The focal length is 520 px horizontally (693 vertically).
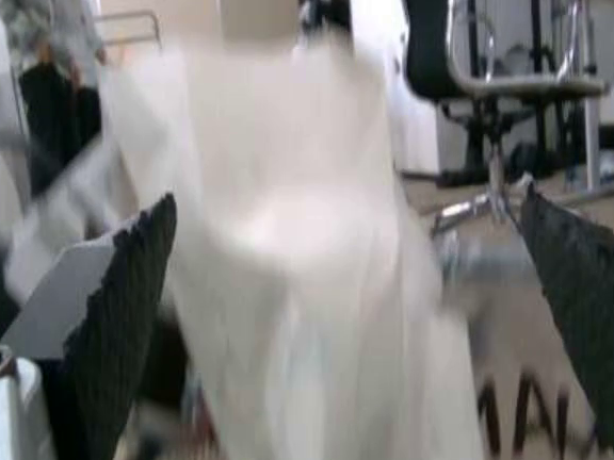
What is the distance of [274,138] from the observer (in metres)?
0.188

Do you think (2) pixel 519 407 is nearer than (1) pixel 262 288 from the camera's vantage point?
No

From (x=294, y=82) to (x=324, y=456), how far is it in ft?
0.332

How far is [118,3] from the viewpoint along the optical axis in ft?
15.753

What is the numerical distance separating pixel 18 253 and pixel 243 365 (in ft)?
0.306

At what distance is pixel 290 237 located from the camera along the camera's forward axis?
6.66 inches

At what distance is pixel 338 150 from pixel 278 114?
24 millimetres

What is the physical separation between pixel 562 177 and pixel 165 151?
3.151 metres

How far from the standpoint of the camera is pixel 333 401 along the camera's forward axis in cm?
15.4

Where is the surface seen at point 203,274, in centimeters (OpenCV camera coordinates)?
(-3.5, 1.1, 17.7)

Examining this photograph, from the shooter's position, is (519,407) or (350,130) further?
(519,407)

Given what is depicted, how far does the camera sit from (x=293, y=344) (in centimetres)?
16.1

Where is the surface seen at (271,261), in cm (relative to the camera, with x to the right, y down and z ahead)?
(-1.1, 0.8, 16.5)

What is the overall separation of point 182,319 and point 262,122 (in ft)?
0.198

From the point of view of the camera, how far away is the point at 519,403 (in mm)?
241

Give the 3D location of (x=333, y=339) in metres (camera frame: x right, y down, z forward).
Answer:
(0.008, 0.025, 0.157)

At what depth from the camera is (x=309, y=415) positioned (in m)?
0.155

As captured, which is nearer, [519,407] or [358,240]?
[358,240]

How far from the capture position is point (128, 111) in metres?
0.201

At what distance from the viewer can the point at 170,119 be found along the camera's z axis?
0.629 feet

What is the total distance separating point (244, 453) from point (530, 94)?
1616mm
